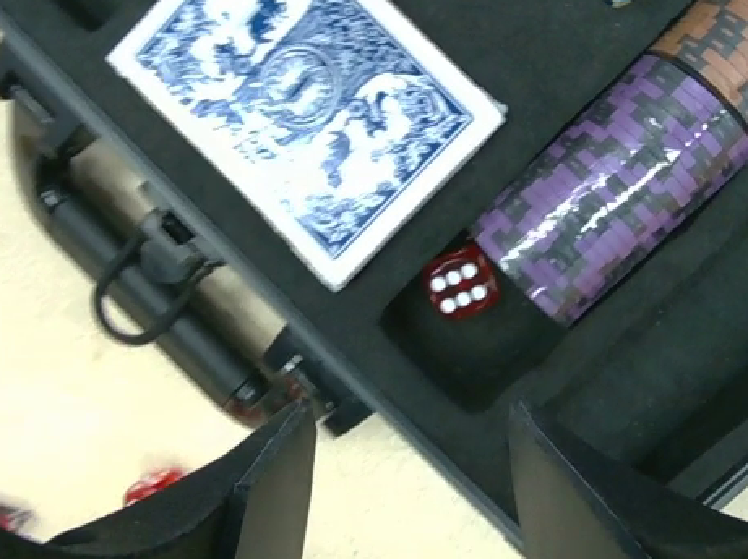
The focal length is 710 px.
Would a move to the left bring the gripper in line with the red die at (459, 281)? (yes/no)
No.

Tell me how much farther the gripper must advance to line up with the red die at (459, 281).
0.058 m.

